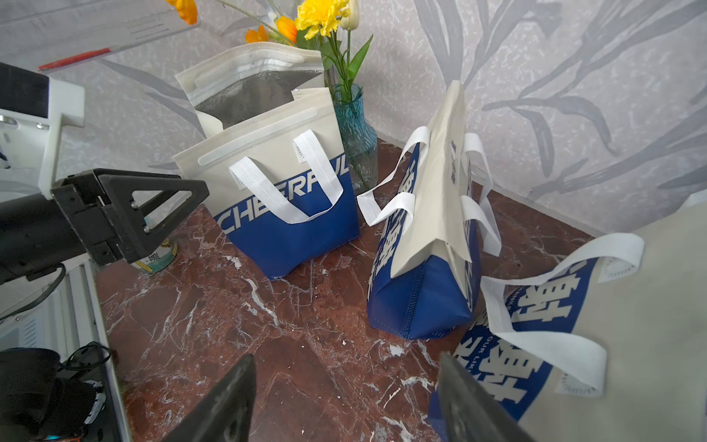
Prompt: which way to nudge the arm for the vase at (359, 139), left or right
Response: right

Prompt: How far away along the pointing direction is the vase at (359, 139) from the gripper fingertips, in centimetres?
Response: 43.1 centimetres

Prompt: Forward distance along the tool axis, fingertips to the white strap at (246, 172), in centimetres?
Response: 23.7 centimetres

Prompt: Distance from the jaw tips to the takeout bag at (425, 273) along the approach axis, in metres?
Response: 0.143 metres

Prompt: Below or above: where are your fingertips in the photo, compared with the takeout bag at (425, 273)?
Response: below

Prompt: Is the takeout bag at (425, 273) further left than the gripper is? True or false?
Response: false

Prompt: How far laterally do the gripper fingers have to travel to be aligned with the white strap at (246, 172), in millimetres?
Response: left 124 millimetres

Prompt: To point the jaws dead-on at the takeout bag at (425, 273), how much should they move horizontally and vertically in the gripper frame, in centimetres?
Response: right 8.0 centimetres, down 6.9 centimetres

